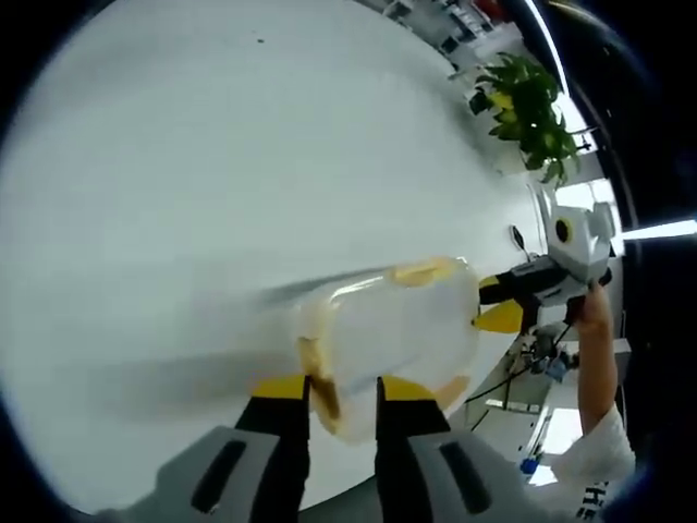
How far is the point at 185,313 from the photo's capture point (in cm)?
13.5

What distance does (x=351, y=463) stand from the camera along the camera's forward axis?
0.189 metres

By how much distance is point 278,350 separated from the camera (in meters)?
0.170

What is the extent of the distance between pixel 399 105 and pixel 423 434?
420mm

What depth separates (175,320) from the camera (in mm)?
130

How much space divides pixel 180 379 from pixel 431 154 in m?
0.435

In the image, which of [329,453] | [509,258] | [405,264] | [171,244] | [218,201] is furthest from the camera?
[509,258]

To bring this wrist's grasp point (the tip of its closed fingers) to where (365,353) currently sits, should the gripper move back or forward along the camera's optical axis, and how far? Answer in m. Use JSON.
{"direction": "forward", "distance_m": 0.054}

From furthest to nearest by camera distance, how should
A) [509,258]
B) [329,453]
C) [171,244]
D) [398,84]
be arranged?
1. [509,258]
2. [398,84]
3. [329,453]
4. [171,244]

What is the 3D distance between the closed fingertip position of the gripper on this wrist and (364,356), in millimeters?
60

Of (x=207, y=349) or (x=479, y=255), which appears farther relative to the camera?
(x=479, y=255)

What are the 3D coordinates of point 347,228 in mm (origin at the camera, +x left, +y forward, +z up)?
(-4, 218, 41)

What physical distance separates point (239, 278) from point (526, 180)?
1.552 metres

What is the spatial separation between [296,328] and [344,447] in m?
0.143

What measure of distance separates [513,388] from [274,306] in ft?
12.529

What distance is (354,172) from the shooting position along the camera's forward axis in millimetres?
231

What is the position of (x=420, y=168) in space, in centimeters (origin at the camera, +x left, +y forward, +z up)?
(-11.3, 30.2, 15.1)

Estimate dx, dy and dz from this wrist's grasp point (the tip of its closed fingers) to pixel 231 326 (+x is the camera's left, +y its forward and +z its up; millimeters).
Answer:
(81, 28, 9)

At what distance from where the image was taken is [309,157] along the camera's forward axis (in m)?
0.204

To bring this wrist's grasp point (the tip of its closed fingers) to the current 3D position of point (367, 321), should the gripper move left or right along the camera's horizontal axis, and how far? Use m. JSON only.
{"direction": "right", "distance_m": 0.021}

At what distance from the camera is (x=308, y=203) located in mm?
198

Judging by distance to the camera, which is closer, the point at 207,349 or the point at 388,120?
the point at 207,349

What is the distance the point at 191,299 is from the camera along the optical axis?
13.8 centimetres

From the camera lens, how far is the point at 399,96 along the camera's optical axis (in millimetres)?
312

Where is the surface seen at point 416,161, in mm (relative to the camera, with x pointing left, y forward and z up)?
(-106, 298, 160)

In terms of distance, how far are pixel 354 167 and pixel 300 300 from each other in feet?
0.499
